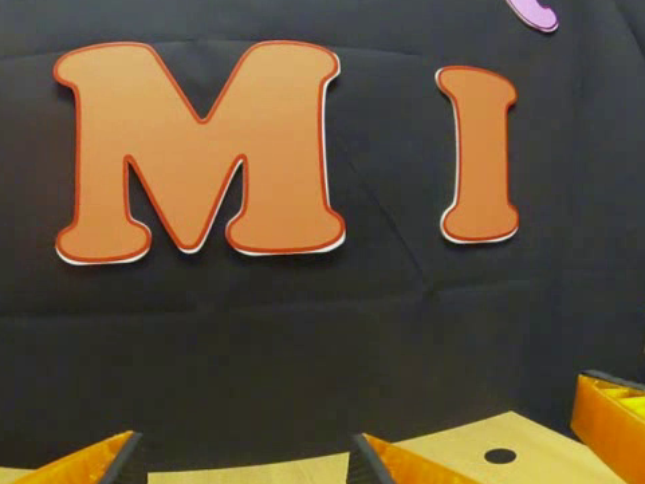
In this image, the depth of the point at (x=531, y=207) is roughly 659 mm.
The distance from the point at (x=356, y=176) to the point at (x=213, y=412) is 388 mm.
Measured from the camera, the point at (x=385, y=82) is 544 mm away.
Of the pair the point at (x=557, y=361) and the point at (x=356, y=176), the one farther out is the point at (x=557, y=361).
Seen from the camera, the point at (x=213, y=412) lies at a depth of 496 mm.
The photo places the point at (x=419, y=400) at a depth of 610 mm.
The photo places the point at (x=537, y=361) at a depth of 708 mm.
